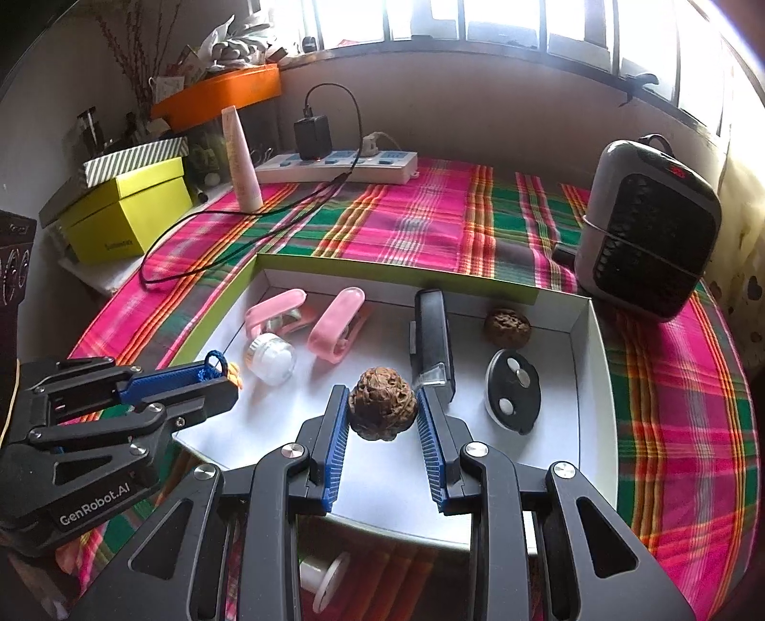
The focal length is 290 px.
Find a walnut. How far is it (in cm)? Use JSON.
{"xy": [381, 404], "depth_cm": 10.5}
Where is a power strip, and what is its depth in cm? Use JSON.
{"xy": [388, 166], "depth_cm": 34.2}
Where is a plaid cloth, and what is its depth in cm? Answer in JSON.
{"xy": [479, 212], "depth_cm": 29.7}
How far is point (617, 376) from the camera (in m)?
0.151
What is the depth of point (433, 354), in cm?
14.7
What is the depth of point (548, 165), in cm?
40.4
